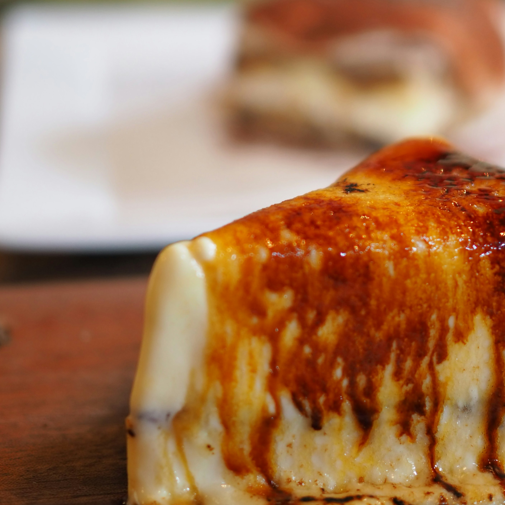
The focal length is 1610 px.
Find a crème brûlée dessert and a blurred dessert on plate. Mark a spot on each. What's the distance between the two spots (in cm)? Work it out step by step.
Crème brûlée dessert: at (383, 352), depth ≈ 26.8 cm
Blurred dessert on plate: at (370, 57), depth ≈ 54.5 cm
Offset in the image plane ≈ 7.1 cm
Depth offset = 54.5 - 26.8 = 27.7 cm
Total distance = √(offset in the image plane² + depth offset²) = √(7.1² + 27.7²) = 28.6 cm
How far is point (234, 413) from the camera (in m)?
0.27
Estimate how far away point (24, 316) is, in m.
0.33
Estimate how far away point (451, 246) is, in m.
0.27
